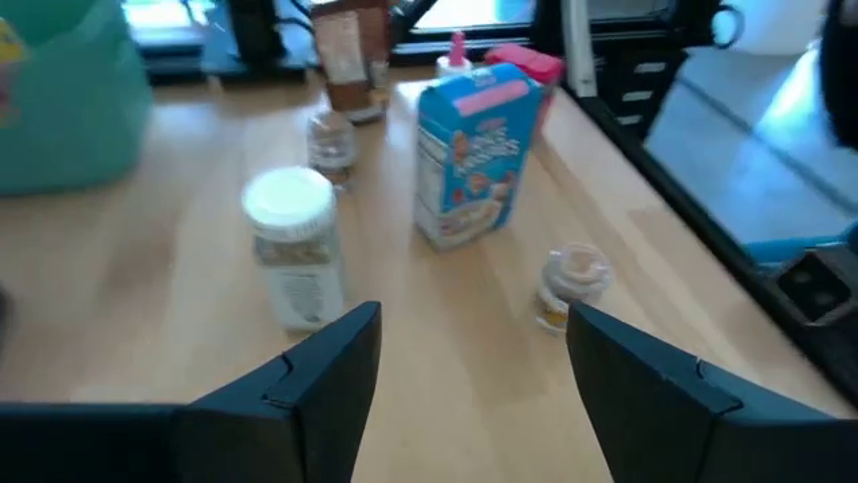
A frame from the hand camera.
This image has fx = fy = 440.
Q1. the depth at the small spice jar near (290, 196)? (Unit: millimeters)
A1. 221

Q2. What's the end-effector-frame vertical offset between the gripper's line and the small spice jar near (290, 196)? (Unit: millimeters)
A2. up 4

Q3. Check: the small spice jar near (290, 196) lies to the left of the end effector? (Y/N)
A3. Y.

